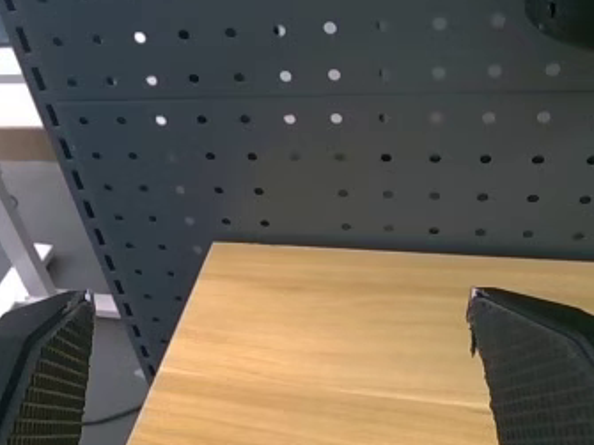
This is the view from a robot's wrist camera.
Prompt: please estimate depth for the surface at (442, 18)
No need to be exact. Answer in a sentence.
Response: The image puts the surface at (442, 18) at a depth of 32 cm.

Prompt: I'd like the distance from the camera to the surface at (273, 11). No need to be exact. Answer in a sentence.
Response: Seen from the camera, the surface at (273, 11) lies at a depth of 34 cm.

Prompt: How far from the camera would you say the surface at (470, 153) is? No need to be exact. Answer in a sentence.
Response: From the viewpoint of this photo, the surface at (470, 153) is 37 cm away.

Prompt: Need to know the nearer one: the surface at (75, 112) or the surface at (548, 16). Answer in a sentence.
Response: Of the two, the surface at (75, 112) and the surface at (548, 16), the one nearest the camera is the surface at (548, 16).

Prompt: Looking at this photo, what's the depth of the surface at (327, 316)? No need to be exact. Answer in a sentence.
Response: From the viewpoint of this photo, the surface at (327, 316) is 38 cm away.

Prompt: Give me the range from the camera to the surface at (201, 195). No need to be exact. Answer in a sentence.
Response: The distance between the lens and the surface at (201, 195) is 43 cm.

